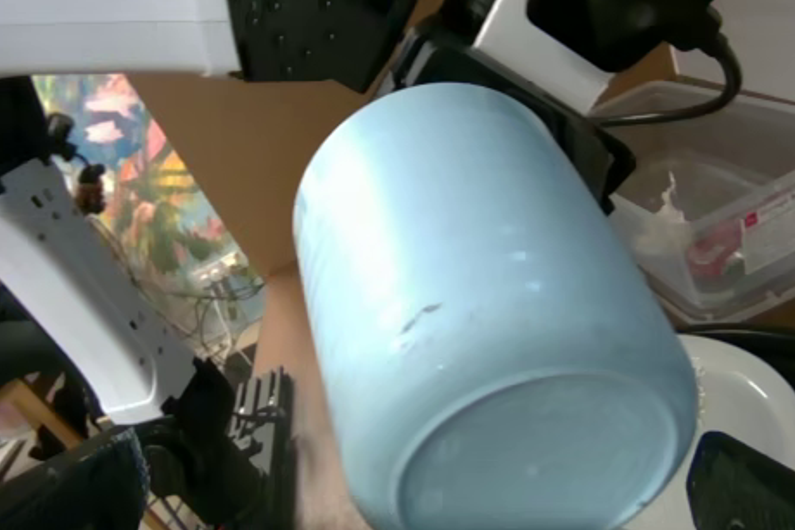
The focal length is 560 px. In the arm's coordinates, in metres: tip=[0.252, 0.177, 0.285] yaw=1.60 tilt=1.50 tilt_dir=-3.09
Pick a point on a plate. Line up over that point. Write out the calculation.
Plate: pixel (750, 408)
Spot straight below the gripper: (408, 458)
Offset right in the image ≈ 0.140 m
Offset up in the image ≈ 0.229 m
Image right, in the arm's axes = (cos(yaw), sin(yaw)) = (cos(1.60), sin(1.60)) = (-0.029, 1.000)
Image up, in the arm's axes = (-sin(yaw), cos(yaw)) = (-1.000, -0.029)
Move = offset right × image right + offset up × image up = 0.140 × (-0.029, 1.000) + 0.229 × (-1.000, -0.029) = (-0.233, 0.133) m
New position = tip + move = (0.252, 0.177) + (-0.233, 0.133) = (0.019, 0.310) m
Length of the move = √((-0.233)² + 0.133²) = 0.268 m
Already lined up (within 0.02 m)? 0.268 ≥ 0.02, so no
